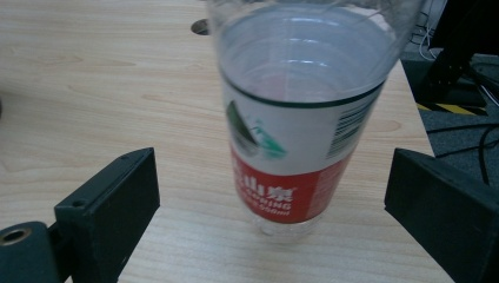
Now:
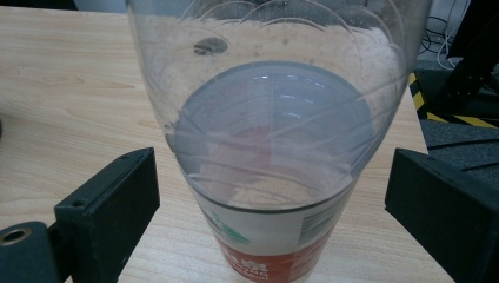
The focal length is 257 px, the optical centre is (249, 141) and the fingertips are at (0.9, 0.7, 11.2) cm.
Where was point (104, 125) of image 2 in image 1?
[107, 100]
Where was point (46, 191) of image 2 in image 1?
[55, 161]
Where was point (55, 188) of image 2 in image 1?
[64, 157]
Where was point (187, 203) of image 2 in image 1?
[198, 167]
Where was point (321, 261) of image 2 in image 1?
[328, 210]
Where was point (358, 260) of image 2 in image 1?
[361, 209]
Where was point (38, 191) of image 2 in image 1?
[46, 161]
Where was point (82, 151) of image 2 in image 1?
[88, 124]
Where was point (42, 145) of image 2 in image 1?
[46, 119]
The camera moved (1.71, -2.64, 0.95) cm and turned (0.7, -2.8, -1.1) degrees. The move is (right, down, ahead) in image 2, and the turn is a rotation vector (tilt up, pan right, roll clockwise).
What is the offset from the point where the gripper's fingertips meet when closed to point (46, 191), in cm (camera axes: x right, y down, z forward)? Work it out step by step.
Match in image 1: (55, 161)
Lens distortion: small
Corrected for the turn = (55, 161) rotated by (-0.7, 2.8, 1.1) degrees = (74, 160)
Shift in y = 160 - 191 = -31 px
Pixels from centre = 160 - 141 = 19 px
Depth = (focal length * move down - pixels from centre * move ahead) / shift = (257 * (-2.64) - 19 * 0.95) / (-31) = (-678.48 - 18.05) / (-31) = -696.53 / (-31) = 22.5 cm
Right of the camera ≈ -18.0 cm
Down from the camera ≈ 4.5 cm
From the fingertips = (right, down, depth) - fingertips = (-18.0, 4.5, 22.5) - (0.9, 0.7, 11.2) = (-18.9, 3.8, 11.3) cm
If I closed now, would that point be between the fingertips? no
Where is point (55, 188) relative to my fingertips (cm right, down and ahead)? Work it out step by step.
Match in image 1: (64, 157)
Lens distortion: small
Corrected for the turn = (64, 157) rotated by (-0.7, 2.8, 1.1) degrees = (82, 156)
Shift in y = 156 - 188 = -32 px
Pixels from centre = 156 - 141 = 15 px
Depth = (focal length * move down - pixels from centre * move ahead) / shift = (257 * (-2.64) - 15 * 0.95) / (-32) = (-678.48 - 14.25) / (-32) = -692.73 / (-32) = 21.6 cm
Right of the camera = (x - centre x) * depth / focal length = (55 - 249) * 21.6 / 257 = -16.3 cm
Down from the camera = (y - centre y) * depth / focal length = (188 - 141) * 21.6 / 257 = 4.0 cm
From the fingertips = (right, down, depth) - fingertips = (-16.3, 4.0, 21.6) - (0.9, 0.7, 11.2) = (-17.2, 3.3, 10.4) cm
If I closed now, would that point be between the fingertips? no
